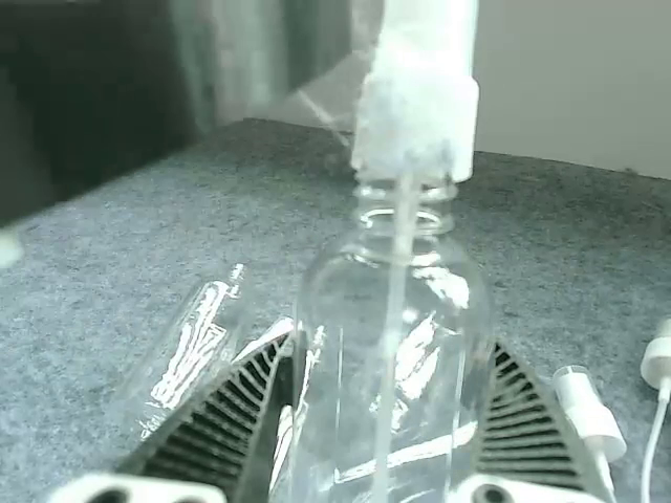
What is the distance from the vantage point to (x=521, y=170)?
1.415ft

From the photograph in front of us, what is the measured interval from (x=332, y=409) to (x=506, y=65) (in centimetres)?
39.8

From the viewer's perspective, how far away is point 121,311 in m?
0.32

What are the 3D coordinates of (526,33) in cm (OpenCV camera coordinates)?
(14.9, -18.3, 39.6)

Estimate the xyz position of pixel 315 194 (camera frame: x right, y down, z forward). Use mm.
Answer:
(-29, -52, 422)

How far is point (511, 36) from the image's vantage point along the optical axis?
40.3 cm

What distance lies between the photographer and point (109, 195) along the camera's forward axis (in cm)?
44.8

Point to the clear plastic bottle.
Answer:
(388, 303)

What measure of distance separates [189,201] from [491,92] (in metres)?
0.29

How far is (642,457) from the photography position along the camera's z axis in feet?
0.70

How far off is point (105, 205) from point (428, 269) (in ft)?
1.36

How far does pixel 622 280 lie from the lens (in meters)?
0.31

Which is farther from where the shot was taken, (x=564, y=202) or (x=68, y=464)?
(x=564, y=202)

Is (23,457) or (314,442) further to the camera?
(23,457)

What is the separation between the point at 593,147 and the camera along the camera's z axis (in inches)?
16.54

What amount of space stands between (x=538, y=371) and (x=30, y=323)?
1.041 ft

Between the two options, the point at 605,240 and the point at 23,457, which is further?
the point at 605,240

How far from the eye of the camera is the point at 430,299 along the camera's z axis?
9.6 cm
